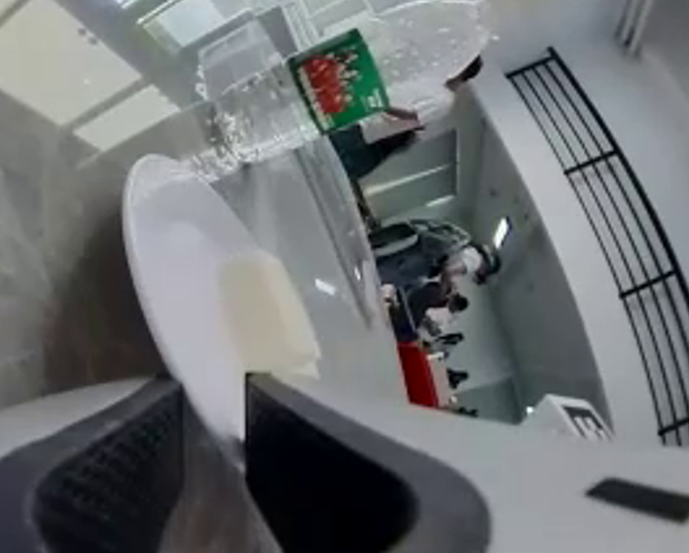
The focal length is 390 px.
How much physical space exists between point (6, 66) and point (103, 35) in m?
0.081

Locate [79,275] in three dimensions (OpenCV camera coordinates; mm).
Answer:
(-90, 3, 118)

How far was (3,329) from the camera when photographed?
8.5 centimetres

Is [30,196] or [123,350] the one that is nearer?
[30,196]

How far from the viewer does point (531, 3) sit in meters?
4.133

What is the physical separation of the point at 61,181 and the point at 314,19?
12.367 feet

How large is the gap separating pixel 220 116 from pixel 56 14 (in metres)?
0.157

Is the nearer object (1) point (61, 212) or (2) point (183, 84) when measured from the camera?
(1) point (61, 212)

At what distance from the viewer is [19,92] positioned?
0.097m

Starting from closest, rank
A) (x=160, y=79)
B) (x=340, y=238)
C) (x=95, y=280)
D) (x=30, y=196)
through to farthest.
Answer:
1. (x=30, y=196)
2. (x=95, y=280)
3. (x=160, y=79)
4. (x=340, y=238)

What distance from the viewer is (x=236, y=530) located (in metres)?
0.174

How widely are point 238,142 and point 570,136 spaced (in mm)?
5866

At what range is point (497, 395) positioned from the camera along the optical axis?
6998 millimetres

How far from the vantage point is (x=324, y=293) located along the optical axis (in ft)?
1.523

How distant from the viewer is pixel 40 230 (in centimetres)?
10.3

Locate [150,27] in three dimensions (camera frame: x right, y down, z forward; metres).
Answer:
(-0.122, -0.164, 0.204)

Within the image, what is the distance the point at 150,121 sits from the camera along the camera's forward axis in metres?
0.183

